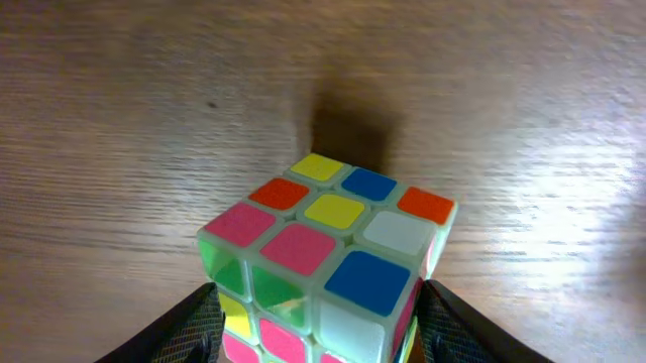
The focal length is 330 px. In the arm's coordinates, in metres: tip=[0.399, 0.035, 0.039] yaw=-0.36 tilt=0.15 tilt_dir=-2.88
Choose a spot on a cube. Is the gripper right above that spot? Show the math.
Cube: at (328, 256)
Going straight down, the gripper lands at: (320, 298)
Gap right in the picture ≈ 0.003 m
Gap up in the picture ≈ 0.021 m
Picture right, in the arm's axes = (cos(yaw), sin(yaw)) = (cos(-0.36), sin(-0.36)) = (0.936, -0.352)
Picture up, in the arm's axes = (-sin(yaw), cos(yaw)) = (0.352, 0.936)
Move = gap right · picture right + gap up · picture up = 0.003 · (0.936, -0.352) + 0.021 · (0.352, 0.936) = (0.010, 0.019) m
Target = tip + move = (0.399, 0.035) + (0.010, 0.019) = (0.409, 0.054) m
Length of the move = √(0.010² + 0.019²) = 0.021 m
Lined up (within 0.02 m)? 0.021 ≥ 0.02, so no
